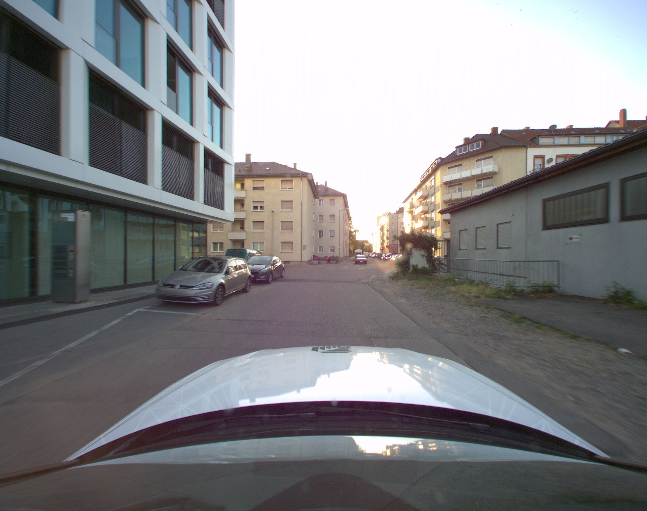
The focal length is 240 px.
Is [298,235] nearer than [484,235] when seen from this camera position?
No

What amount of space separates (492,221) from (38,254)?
1593 cm

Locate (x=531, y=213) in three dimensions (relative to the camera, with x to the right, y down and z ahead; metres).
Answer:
(7.17, -1.42, 8.54)

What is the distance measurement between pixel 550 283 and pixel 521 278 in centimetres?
188

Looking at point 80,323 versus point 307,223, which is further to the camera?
point 307,223

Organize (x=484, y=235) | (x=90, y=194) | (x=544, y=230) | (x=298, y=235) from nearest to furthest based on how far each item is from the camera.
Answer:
(x=90, y=194), (x=544, y=230), (x=484, y=235), (x=298, y=235)

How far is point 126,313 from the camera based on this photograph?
6193mm

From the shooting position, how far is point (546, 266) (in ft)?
26.0

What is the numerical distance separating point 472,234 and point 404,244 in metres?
3.52

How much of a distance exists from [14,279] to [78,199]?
278 centimetres

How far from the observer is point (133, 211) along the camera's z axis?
994 centimetres

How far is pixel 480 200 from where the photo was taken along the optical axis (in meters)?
10.9

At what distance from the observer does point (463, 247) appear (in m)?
13.0

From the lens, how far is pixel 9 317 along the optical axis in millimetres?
5323

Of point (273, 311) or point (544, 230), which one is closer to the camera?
point (273, 311)

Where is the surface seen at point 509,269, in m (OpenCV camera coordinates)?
(7.18, 0.61, 9.56)

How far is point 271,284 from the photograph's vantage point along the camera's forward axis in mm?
13056

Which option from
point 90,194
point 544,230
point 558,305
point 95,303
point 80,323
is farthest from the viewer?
point 544,230

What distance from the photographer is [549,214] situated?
8.02 metres

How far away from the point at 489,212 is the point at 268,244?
87.8 ft

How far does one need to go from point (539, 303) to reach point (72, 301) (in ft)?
41.1

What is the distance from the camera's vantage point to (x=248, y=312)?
6.60 m

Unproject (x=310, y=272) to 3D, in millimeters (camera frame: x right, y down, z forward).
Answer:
(-1428, 1493, 20063)
